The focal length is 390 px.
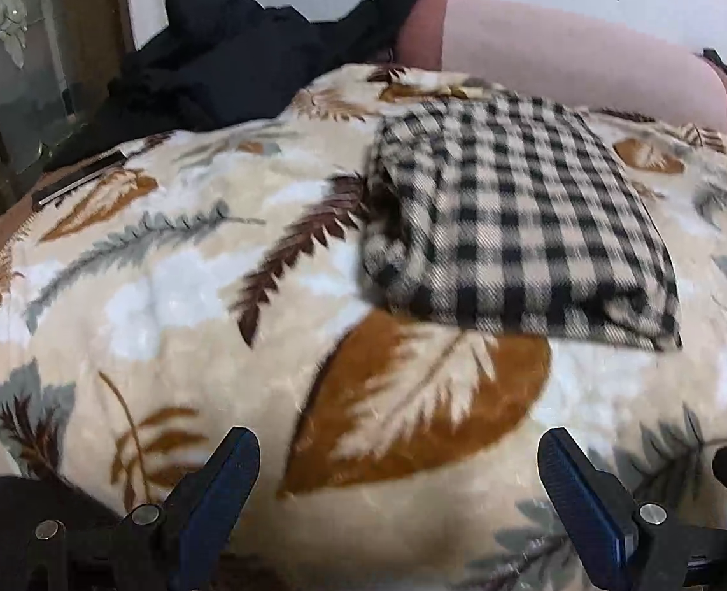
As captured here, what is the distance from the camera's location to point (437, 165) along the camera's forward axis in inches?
10.91

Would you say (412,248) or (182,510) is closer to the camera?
(182,510)

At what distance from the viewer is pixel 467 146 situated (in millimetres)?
293

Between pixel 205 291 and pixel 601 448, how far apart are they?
0.851 feet

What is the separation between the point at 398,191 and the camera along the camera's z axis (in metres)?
0.254

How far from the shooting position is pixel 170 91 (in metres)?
0.508

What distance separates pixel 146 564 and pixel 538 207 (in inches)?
10.58

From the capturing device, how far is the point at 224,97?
49.3cm

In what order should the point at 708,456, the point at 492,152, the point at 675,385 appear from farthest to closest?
the point at 492,152
the point at 675,385
the point at 708,456

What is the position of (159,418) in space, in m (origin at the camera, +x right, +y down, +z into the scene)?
(-0.116, 0.066, 0.191)

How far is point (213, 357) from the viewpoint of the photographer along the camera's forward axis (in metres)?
0.215

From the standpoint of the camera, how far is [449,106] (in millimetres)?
369

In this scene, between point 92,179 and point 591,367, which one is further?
point 92,179

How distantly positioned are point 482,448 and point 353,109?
0.489 meters

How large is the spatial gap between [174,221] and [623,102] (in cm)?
77.3

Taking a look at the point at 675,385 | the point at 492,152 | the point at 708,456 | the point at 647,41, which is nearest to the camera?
the point at 708,456

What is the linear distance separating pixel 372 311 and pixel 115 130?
620 millimetres

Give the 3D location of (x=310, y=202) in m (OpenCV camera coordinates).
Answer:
(-0.046, -0.080, 0.330)

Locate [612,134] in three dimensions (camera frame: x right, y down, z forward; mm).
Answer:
(403, -278, 516)

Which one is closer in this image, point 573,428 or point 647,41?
point 573,428

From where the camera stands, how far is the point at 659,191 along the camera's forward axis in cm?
37.5

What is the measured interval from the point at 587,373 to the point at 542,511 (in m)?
0.088

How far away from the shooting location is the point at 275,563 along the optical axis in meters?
0.145
